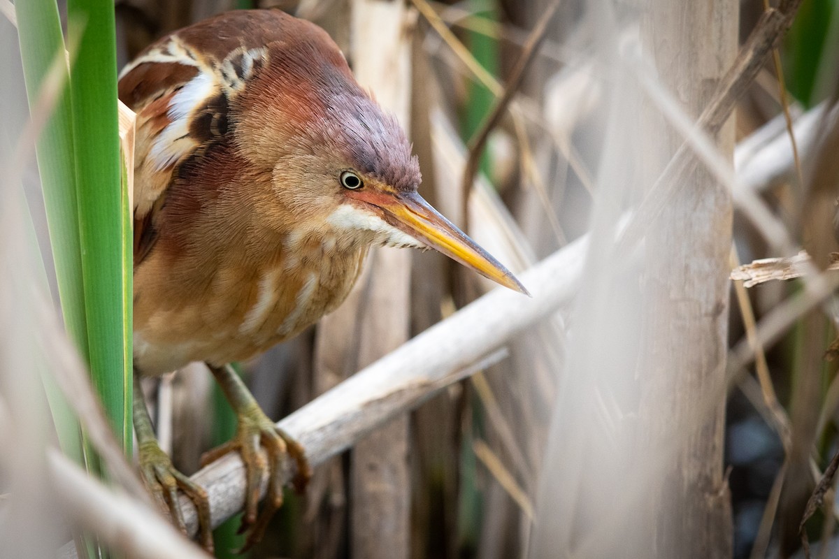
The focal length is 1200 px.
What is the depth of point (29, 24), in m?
0.246
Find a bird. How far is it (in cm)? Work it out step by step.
Location: (256, 219)
Opposite edges: (210, 546), (286, 13)
Apparent size = sqrt((286 - 210)^2 + (546 - 13)^2) = 538 px
True size: about 14.9 cm
Depth = focal length * true size / apparent size = 1200 * 14.9 / 538 = 33.2 cm
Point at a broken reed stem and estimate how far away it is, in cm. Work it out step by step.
Location: (405, 377)
Opposite edges: (184, 515), (586, 247)
Apparent size = sqrt((586 - 184)^2 + (515 - 247)^2) = 483 px
True size: about 15.1 cm
Depth = focal length * true size / apparent size = 1200 * 15.1 / 483 = 37.5 cm
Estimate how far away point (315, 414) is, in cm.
36.9
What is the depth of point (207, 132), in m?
0.330
